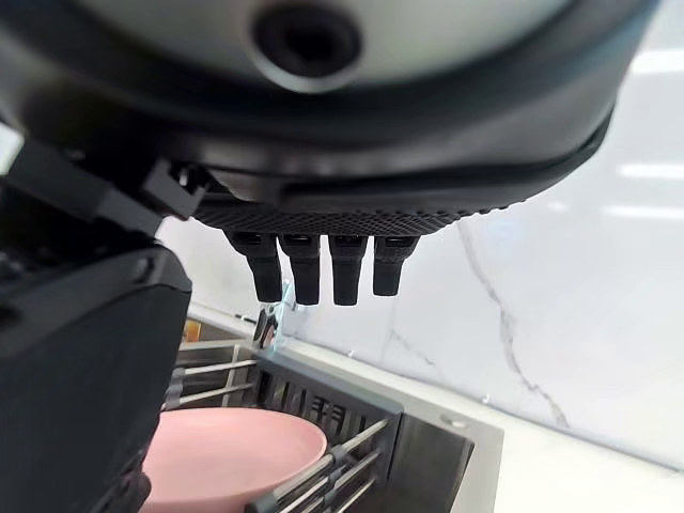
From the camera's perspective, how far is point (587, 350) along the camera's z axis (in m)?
0.381

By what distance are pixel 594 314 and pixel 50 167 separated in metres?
0.482

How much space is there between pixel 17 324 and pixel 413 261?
1.590 ft

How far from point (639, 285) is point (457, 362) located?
8.93 inches

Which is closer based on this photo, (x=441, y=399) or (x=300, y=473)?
(x=300, y=473)

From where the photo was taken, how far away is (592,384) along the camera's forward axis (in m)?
0.378

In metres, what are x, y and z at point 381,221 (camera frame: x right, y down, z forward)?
(0.011, -0.013, 0.086)

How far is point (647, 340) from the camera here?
13.91 inches

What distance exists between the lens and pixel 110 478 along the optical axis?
0.064m

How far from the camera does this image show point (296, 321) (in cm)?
61.6

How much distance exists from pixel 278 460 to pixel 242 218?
0.856ft

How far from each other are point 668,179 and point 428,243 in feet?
0.902

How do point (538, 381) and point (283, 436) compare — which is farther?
point (538, 381)

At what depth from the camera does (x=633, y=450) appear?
13.80 inches

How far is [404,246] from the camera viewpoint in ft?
0.423

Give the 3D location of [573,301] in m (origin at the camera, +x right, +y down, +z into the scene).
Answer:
(0.283, 0.039, 0.391)

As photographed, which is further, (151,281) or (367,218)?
(367,218)

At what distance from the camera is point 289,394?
0.413 m

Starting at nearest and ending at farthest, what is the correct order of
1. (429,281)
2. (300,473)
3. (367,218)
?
(367,218), (300,473), (429,281)

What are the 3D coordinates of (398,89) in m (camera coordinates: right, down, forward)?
(0.009, -0.027, 0.048)

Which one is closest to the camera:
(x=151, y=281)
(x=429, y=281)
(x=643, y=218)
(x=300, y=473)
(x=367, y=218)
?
(x=151, y=281)

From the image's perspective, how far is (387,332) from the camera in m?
0.517

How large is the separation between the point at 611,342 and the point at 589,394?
0.067 meters
